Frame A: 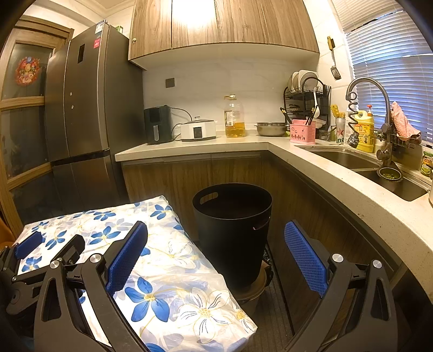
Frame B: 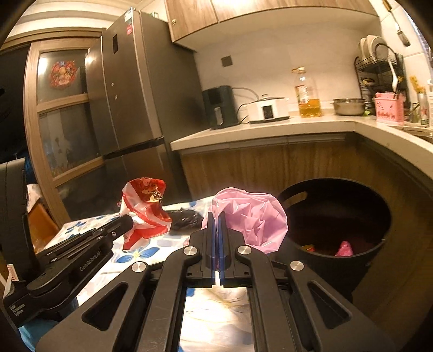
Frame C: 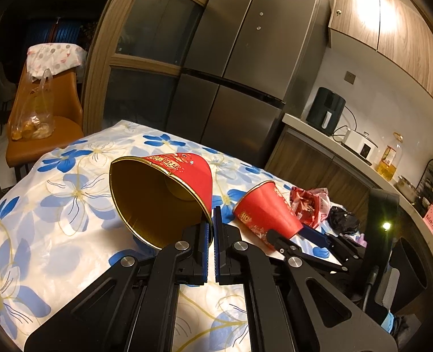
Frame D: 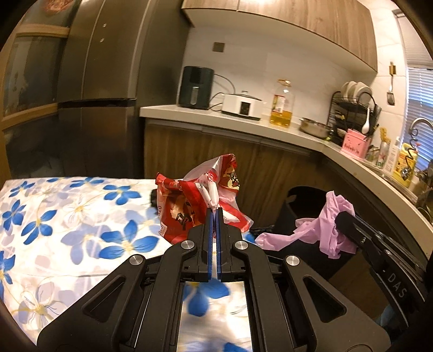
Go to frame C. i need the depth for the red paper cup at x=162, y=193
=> 162 millimetres.
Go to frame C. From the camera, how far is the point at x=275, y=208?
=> 215 millimetres.
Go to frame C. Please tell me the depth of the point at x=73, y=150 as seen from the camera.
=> 239 millimetres.
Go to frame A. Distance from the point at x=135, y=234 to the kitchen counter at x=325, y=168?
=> 453 millimetres.
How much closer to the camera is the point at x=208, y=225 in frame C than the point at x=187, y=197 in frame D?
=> 28 millimetres.
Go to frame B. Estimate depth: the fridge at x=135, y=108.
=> 807 millimetres.
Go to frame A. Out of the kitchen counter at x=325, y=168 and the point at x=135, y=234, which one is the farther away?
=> The kitchen counter at x=325, y=168.
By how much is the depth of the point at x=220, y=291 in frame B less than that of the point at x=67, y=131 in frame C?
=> 375 millimetres.
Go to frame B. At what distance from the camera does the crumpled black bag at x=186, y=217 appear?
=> 367 millimetres.
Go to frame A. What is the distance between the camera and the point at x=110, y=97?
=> 850 millimetres.
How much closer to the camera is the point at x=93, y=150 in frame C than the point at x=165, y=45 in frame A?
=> 658 millimetres.
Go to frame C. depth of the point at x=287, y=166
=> 902 millimetres.
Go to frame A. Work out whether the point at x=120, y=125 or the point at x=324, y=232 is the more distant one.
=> The point at x=120, y=125.
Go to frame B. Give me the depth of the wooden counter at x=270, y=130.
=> 706 millimetres.
